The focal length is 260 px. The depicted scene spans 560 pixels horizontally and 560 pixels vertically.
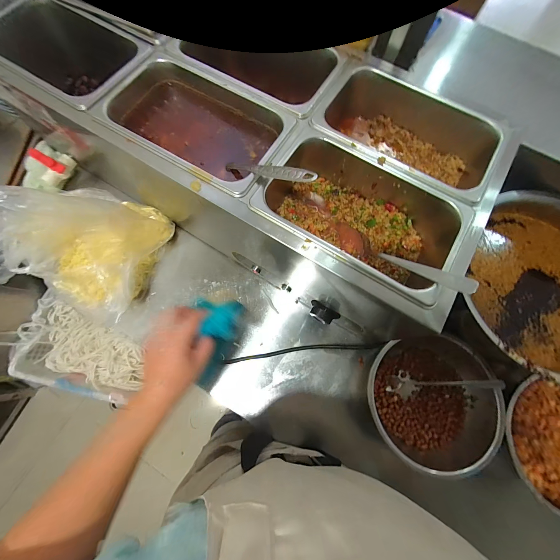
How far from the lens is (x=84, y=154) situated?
0.555 metres

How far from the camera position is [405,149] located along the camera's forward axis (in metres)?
0.450

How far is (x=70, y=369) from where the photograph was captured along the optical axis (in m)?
0.808

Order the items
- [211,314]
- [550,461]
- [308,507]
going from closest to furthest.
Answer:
[308,507] < [211,314] < [550,461]

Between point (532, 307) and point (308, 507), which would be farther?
point (532, 307)

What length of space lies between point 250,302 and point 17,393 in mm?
1351

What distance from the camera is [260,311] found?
1.737 ft

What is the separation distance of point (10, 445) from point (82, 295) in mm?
1328

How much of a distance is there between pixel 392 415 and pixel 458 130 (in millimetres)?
494

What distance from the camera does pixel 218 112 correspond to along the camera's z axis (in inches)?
16.31

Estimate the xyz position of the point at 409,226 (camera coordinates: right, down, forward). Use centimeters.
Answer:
(19.7, -8.2, 39.2)

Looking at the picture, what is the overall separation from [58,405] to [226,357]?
1.339 meters

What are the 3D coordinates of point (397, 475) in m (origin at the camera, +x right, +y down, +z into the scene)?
(0.243, 0.406, 0.537)

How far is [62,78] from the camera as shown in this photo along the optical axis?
51.1 cm

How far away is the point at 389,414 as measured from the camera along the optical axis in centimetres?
45.8

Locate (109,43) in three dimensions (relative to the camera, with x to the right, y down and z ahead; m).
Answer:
(-0.342, -0.475, 0.520)

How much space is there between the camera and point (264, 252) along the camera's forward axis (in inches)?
21.04

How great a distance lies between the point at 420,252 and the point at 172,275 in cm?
46.8

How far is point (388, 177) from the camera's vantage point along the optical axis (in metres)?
0.359

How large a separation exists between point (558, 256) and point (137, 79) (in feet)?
2.479

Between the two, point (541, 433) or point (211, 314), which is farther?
point (541, 433)

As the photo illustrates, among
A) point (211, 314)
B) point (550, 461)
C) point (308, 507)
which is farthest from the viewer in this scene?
point (550, 461)

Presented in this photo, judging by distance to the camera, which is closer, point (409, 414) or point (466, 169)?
point (466, 169)
